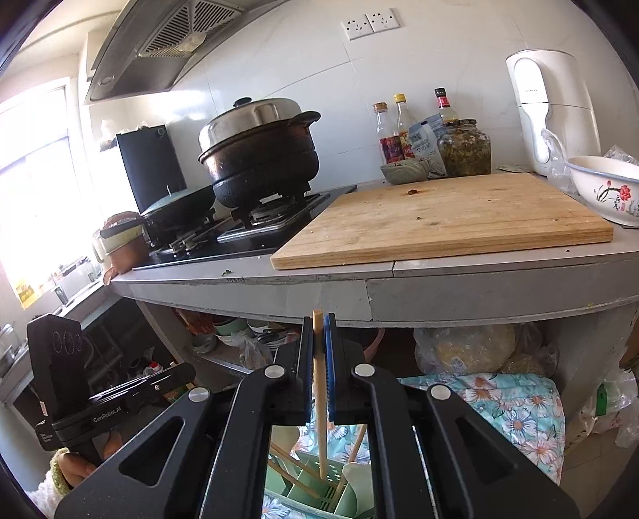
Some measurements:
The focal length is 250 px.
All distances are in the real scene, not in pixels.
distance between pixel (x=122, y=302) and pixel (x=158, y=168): 835 millimeters.
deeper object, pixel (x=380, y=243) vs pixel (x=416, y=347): Pixel (x=416, y=347).
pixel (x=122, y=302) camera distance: 1145 millimeters.
